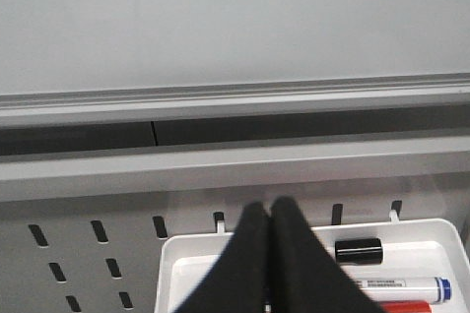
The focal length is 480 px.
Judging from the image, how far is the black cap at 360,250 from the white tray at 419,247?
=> Straight line: 4.1 cm.
